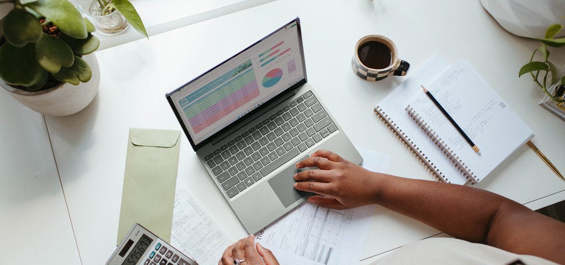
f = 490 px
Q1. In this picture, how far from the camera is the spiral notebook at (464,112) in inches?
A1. 39.7

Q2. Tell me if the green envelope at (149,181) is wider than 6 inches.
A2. Nope

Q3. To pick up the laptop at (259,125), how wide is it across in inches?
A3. 12.0

